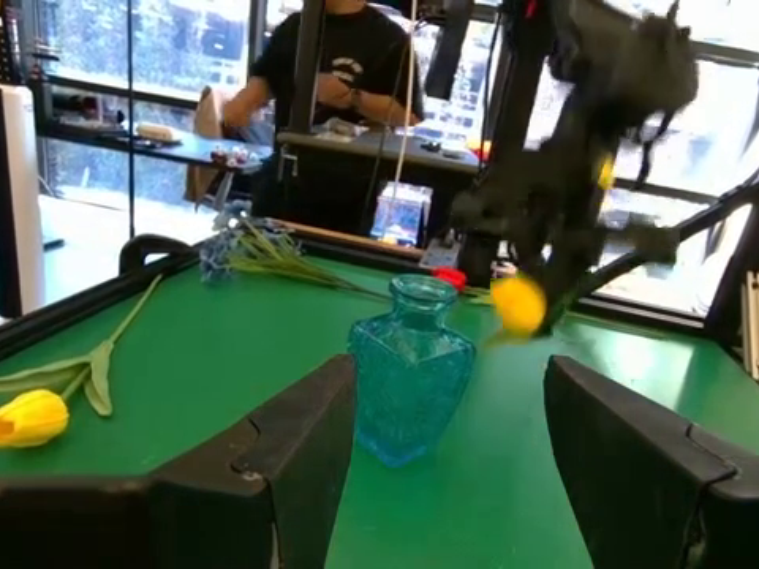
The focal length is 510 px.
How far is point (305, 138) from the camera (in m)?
1.089
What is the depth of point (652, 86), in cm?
35.3
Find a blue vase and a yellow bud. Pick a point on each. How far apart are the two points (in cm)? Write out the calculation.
Blue vase: pixel (413, 356), depth ≈ 32.6 cm
Yellow bud: pixel (27, 421), depth ≈ 30.5 cm
Offset across the image ≈ 23.5 cm
Depth offset = 32.6 - 30.5 = 2.1 cm
Distance = √(offset across the image² + depth offset²) = √(23.5² + 2.1²) = 23.6 cm
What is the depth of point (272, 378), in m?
0.452
